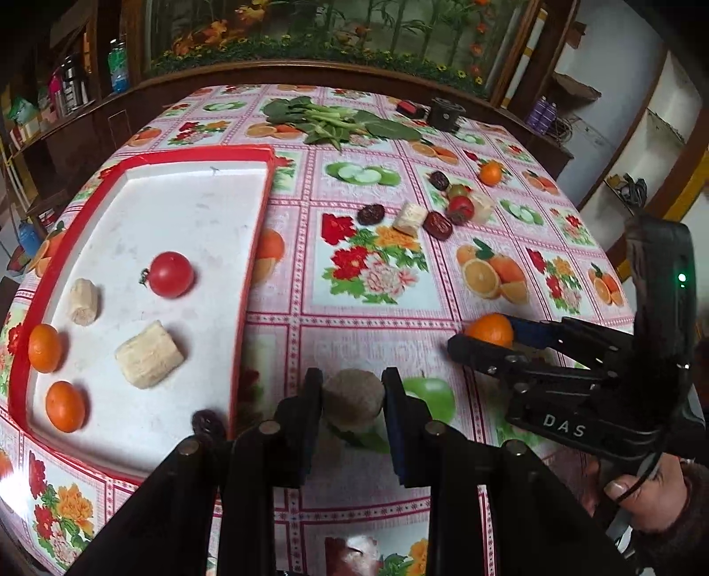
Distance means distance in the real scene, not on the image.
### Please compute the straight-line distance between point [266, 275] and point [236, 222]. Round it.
6 cm

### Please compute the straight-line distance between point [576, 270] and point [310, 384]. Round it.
38 cm

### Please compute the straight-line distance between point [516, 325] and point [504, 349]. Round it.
5 cm

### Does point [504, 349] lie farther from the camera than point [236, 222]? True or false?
False

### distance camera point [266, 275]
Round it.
19 cm

